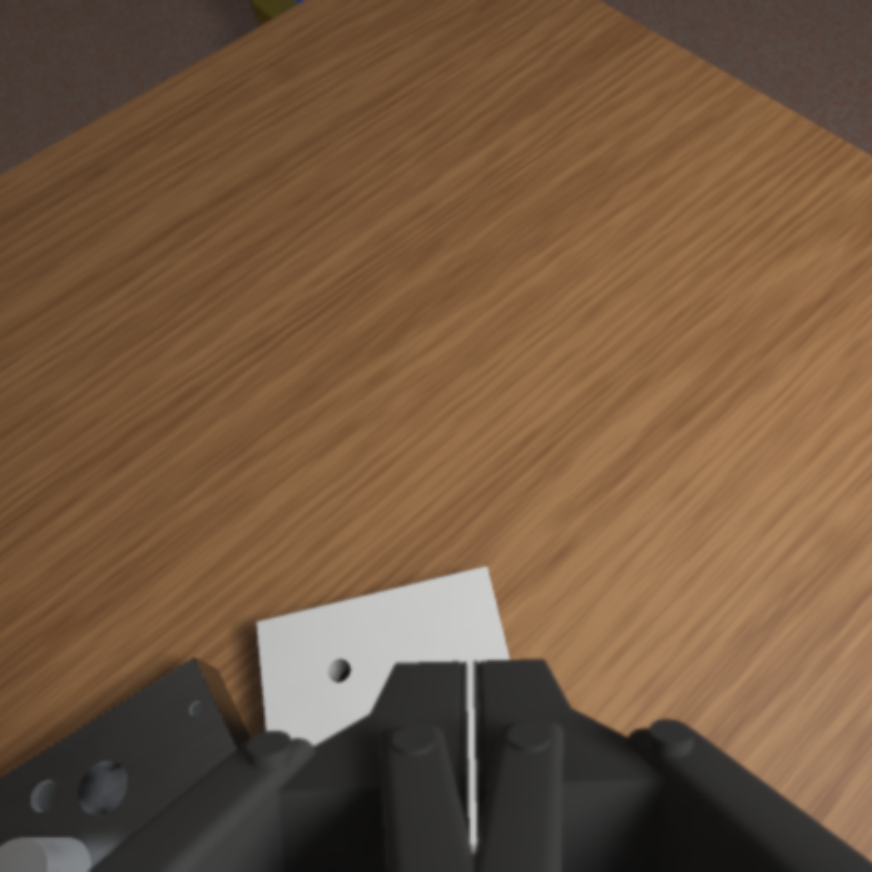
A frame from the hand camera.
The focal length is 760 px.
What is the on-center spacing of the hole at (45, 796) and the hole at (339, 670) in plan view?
~0.167 m
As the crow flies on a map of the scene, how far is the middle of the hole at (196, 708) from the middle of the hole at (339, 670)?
~0.081 m
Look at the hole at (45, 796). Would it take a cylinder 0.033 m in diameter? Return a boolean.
false
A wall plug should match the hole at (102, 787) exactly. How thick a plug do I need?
~0.027 m
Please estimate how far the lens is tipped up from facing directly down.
~29°
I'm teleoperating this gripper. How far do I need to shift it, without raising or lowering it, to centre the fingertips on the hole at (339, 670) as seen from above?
~0.125 m
